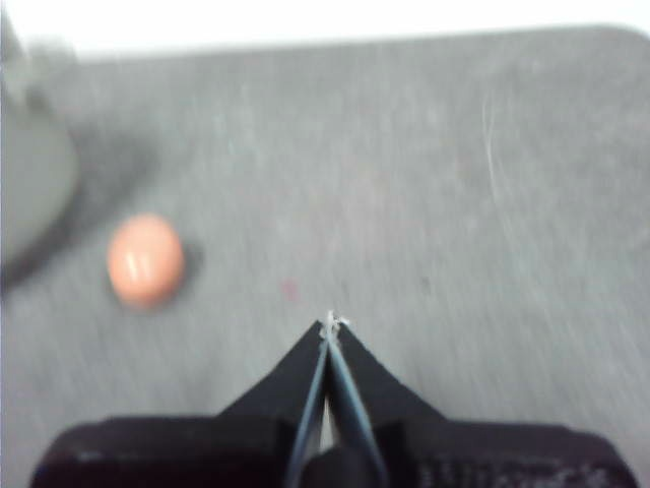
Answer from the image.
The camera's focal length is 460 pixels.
The reddish-brown egg at (x=145, y=261): still ahead of the fingertips after they advance 30 centimeters in the direction they face? Write 1 for yes and 0 for no. Answer: 0
Which way to the reddish-brown egg at (x=145, y=261) from the tool tip, left or right? Answer: left
